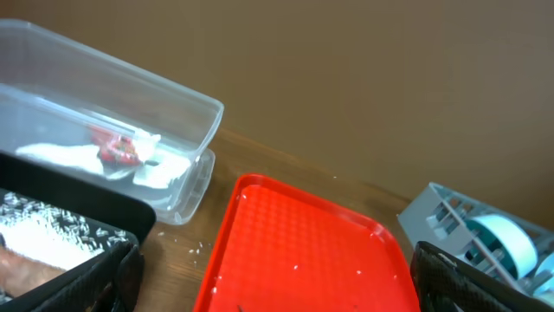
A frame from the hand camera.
- the tub @ x=173, y=113 depth value: 453 millimetres
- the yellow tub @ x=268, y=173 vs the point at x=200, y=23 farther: Not visible
